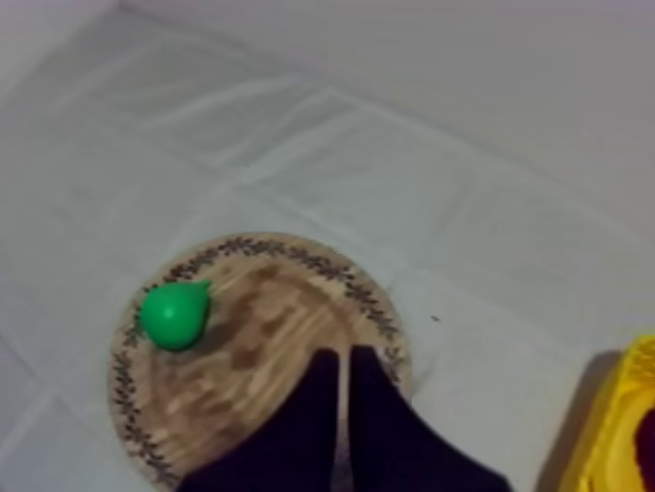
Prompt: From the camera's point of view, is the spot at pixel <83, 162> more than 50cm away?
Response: Yes.

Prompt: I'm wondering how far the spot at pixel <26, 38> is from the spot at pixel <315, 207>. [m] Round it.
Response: Around 0.64m.

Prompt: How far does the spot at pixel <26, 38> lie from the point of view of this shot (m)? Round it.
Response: Around 0.74m.

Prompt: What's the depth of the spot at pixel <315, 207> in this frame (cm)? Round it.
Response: Around 59cm.

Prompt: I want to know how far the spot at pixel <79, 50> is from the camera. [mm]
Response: Around 773mm.

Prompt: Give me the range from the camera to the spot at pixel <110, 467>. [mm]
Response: Around 438mm.

